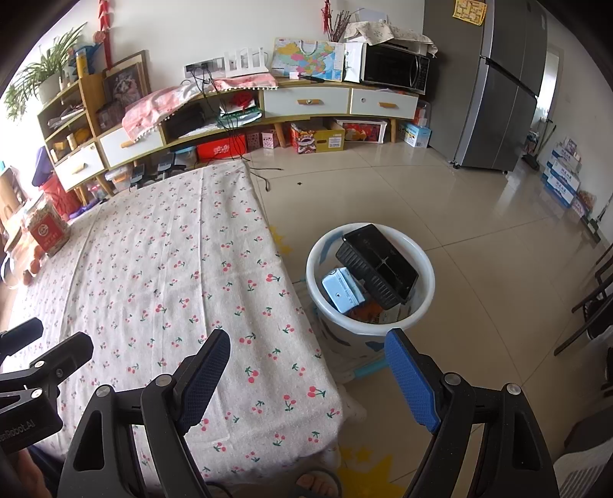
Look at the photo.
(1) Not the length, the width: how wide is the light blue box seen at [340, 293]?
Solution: 3.8 cm
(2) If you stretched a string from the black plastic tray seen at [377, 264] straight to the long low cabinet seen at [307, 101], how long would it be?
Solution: 112.4 cm
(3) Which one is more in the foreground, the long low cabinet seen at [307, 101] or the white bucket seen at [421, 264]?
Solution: The white bucket
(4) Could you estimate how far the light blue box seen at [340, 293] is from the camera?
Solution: 28.1 cm
